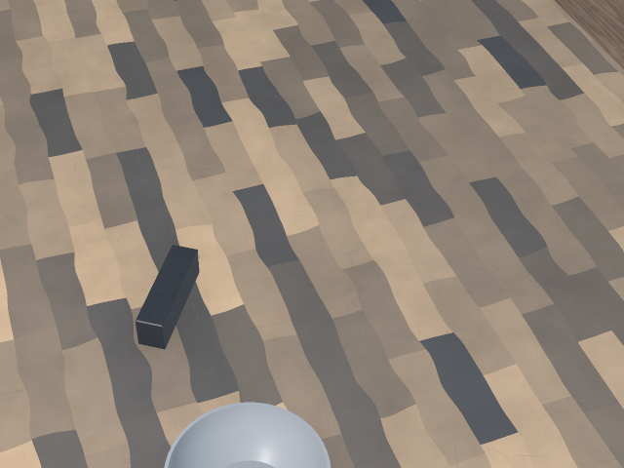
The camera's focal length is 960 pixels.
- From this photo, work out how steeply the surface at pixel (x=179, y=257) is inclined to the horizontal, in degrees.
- Roughly 0°.
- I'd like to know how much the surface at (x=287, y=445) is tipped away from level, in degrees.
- Roughly 55°.
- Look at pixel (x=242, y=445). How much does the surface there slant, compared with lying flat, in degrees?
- Roughly 49°.
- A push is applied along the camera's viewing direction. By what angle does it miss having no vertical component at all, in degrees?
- Roughly 45°.
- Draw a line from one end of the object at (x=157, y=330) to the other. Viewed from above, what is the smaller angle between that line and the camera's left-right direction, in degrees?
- Roughly 76°.
